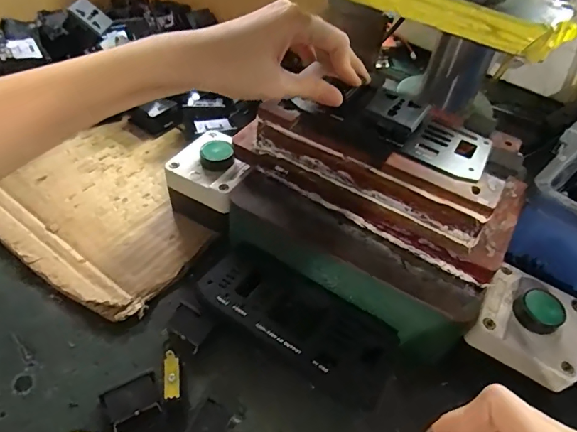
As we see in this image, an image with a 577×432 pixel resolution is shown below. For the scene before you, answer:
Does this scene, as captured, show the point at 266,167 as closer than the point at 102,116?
No

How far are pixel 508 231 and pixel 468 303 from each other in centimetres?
6.2

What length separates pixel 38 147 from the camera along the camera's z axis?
26.9 cm

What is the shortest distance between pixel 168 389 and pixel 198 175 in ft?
0.551

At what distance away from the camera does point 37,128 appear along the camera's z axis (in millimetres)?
257

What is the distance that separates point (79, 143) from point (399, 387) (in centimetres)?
37.6

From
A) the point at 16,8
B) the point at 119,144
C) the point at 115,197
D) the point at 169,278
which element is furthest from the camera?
the point at 16,8

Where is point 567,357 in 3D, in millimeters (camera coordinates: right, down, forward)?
(178, 90, 279)

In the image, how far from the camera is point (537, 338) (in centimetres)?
28.7

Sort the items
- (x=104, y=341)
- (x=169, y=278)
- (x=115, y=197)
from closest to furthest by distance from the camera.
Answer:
(x=104, y=341) → (x=169, y=278) → (x=115, y=197)

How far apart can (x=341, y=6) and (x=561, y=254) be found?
0.280 metres

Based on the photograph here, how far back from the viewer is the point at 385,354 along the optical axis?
317mm

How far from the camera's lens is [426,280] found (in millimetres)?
297

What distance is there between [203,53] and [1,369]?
249 mm

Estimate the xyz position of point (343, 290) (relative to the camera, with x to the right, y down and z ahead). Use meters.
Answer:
(0.041, 0.055, 0.326)

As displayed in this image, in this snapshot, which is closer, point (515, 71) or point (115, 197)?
point (115, 197)

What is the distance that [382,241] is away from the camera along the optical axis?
0.320 m

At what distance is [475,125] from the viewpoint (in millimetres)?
323

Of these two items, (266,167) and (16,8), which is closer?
(266,167)

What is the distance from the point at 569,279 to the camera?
0.347 metres

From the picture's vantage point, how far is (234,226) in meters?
0.353

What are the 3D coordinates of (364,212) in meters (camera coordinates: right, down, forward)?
(0.055, -0.002, 0.315)

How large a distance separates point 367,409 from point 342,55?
244 millimetres
